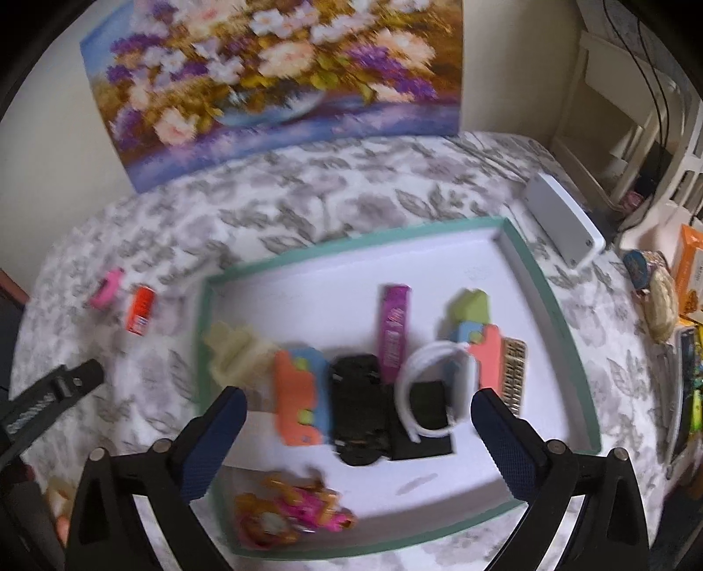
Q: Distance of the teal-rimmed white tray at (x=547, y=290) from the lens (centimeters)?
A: That's 18.8 cm.
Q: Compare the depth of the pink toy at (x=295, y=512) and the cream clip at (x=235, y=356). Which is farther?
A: Probably the cream clip.
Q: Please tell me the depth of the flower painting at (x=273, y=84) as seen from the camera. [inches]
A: That's 10.2 in.
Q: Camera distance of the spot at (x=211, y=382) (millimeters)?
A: 191 mm.
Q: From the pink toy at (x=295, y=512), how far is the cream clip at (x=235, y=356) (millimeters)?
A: I get 117 mm.
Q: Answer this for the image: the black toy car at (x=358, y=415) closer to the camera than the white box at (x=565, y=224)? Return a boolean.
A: True
